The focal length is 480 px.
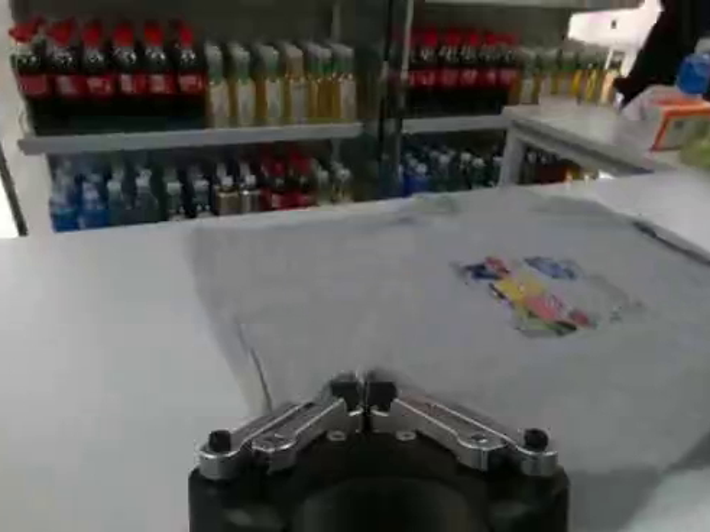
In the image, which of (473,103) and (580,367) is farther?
(473,103)

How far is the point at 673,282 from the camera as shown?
1.732 feet

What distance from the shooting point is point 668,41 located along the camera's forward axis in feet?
4.48

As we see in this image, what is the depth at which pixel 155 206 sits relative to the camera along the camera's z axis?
1.28 m

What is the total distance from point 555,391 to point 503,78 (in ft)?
4.49

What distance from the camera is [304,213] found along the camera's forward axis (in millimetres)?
640

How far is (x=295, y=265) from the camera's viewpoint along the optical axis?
517 mm

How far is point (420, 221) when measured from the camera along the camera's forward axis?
634 millimetres

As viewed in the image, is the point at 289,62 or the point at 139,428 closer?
the point at 139,428

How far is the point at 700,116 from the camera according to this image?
1.02m

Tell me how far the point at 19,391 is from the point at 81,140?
985mm

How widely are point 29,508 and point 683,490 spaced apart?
386mm

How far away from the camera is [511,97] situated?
1.56 metres

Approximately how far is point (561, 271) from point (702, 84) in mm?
931

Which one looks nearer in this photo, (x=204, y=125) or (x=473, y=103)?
(x=204, y=125)

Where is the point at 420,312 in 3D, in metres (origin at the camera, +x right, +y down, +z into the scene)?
(0.060, 0.044, 0.450)

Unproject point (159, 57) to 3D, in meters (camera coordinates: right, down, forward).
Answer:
(-0.480, -0.512, 1.149)

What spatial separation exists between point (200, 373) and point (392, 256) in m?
0.26

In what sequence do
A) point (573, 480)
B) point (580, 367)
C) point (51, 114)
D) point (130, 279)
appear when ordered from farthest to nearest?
point (51, 114)
point (130, 279)
point (580, 367)
point (573, 480)

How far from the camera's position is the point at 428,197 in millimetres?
709

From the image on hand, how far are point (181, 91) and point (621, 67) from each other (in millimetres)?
1446

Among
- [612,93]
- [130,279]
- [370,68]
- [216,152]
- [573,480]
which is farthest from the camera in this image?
[612,93]

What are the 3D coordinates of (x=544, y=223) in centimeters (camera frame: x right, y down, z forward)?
(25.3, -5.7, 65.2)
